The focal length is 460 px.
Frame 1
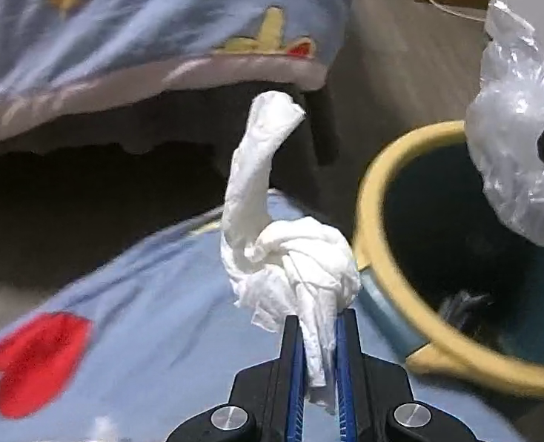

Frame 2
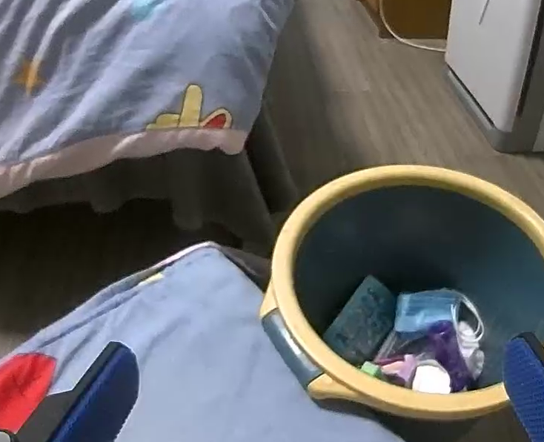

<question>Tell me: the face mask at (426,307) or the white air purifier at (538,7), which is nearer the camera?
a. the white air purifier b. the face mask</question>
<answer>b</answer>
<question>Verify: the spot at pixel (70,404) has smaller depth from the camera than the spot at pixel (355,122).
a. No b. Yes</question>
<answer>b</answer>
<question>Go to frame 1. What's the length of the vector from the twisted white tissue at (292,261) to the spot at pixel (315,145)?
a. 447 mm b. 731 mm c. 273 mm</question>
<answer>a</answer>
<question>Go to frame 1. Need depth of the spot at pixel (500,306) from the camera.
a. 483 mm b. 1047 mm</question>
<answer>a</answer>
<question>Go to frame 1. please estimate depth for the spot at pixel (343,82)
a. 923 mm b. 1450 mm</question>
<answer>a</answer>
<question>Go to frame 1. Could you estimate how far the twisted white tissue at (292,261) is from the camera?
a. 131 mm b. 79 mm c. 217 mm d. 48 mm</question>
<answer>a</answer>
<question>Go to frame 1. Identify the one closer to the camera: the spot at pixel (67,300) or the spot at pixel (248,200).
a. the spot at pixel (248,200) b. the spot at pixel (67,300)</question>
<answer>a</answer>
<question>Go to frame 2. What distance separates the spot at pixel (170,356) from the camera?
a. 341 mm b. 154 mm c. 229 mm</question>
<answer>a</answer>
